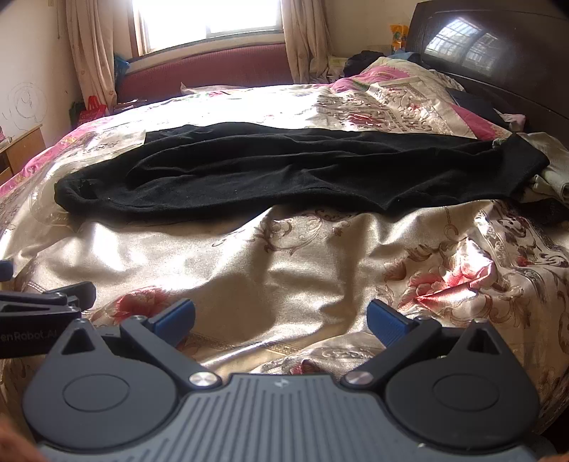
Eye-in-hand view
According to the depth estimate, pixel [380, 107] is 67.8 cm from the camera.
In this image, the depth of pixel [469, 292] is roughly 14.9 cm.
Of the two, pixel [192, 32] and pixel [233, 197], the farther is pixel [192, 32].
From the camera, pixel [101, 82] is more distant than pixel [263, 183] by 128.7 cm.
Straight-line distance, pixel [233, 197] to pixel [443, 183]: 28.4 cm.
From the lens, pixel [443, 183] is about 30.7 cm away.
